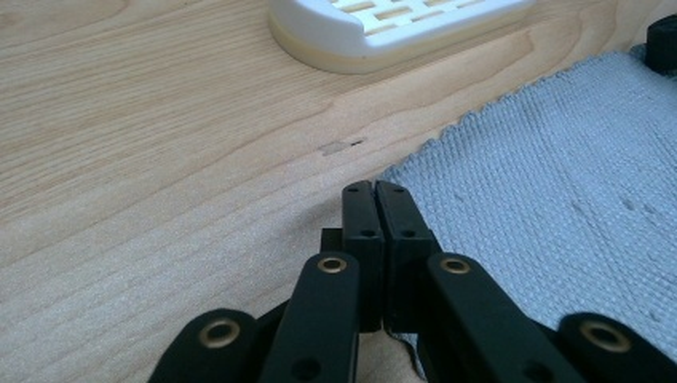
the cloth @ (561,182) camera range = 13.8 centimeters
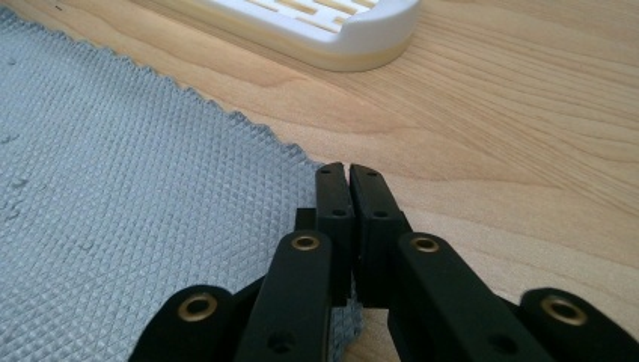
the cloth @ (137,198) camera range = 11.4 centimeters
